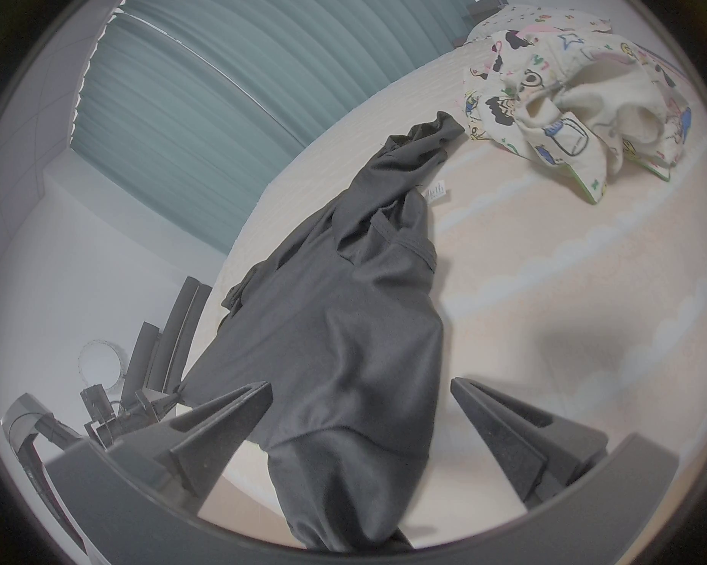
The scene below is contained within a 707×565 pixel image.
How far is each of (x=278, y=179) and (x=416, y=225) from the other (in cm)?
111.6

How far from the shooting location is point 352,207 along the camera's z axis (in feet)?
0.693

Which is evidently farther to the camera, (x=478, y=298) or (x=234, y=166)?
(x=234, y=166)

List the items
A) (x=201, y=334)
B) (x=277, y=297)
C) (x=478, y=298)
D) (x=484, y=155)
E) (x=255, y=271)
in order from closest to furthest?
(x=478, y=298) < (x=484, y=155) < (x=277, y=297) < (x=255, y=271) < (x=201, y=334)

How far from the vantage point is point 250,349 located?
9.50 inches

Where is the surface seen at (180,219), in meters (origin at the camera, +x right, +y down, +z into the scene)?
(-1.951, -0.715, 1.719)

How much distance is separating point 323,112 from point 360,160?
4.196 ft

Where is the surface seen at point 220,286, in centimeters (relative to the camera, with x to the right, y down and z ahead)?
(-50.9, 1.2, 66.6)

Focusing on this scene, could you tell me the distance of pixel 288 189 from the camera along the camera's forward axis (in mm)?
639

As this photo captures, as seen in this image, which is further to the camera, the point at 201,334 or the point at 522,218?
the point at 201,334

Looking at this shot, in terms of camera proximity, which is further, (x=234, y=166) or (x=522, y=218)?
(x=234, y=166)

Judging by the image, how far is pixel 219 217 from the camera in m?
1.798

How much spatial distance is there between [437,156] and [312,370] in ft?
0.826

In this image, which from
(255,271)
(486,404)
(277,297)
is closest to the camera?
(486,404)

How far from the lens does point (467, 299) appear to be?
11.7 centimetres

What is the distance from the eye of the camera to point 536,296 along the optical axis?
0.089 m

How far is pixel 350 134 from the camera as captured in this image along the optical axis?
536 mm

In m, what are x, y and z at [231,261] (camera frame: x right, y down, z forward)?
(-0.485, -0.084, 0.710)

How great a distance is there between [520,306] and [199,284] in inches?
97.29

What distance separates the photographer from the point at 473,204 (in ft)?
0.477

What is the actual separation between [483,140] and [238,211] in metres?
2.154

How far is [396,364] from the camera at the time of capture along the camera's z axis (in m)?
0.116

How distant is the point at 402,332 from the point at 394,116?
0.509m
